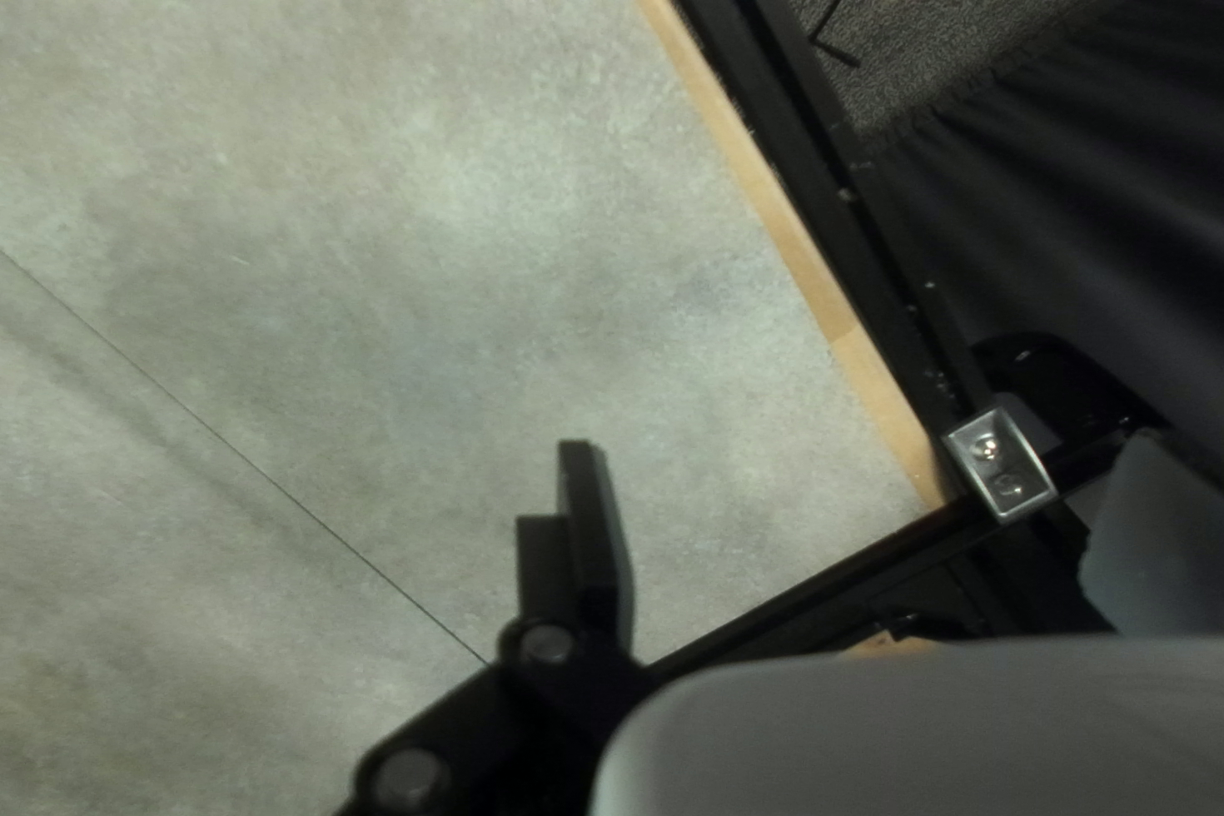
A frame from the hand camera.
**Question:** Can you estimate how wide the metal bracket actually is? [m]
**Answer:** Approx. 0.020 meters

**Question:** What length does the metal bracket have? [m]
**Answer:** Approx. 0.034 meters

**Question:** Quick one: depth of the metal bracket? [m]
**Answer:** Approx. 0.282 meters

